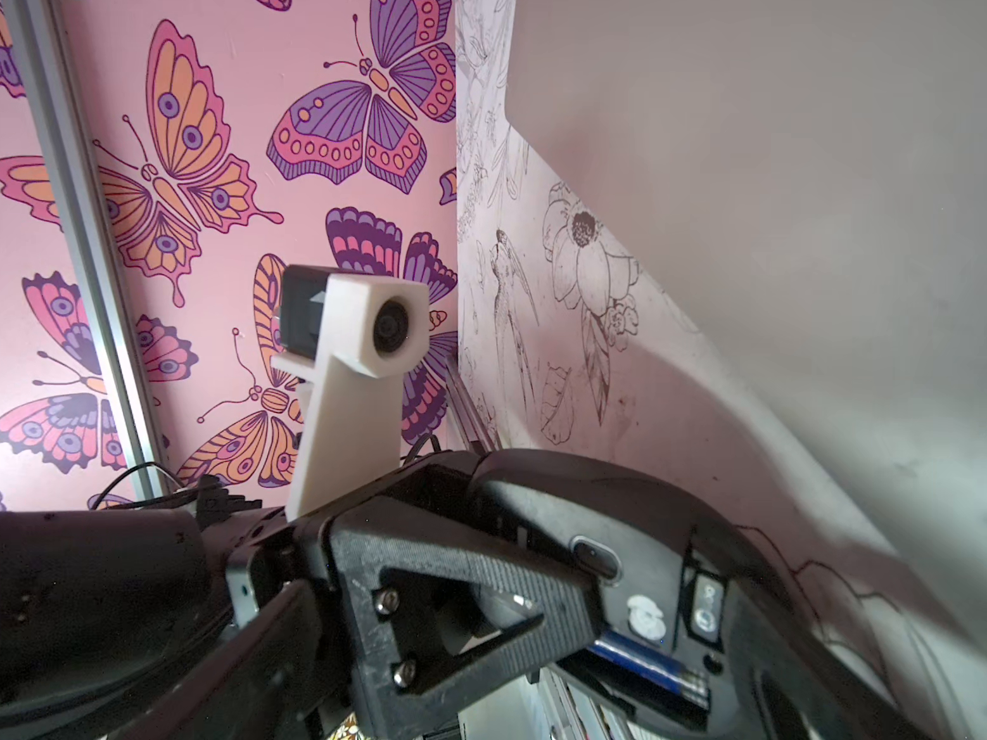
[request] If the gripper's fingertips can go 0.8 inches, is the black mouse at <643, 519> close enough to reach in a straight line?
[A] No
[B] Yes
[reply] [A] No
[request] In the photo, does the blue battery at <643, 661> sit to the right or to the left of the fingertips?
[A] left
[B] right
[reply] [B] right
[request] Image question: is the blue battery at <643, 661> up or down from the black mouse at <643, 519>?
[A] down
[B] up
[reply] [A] down
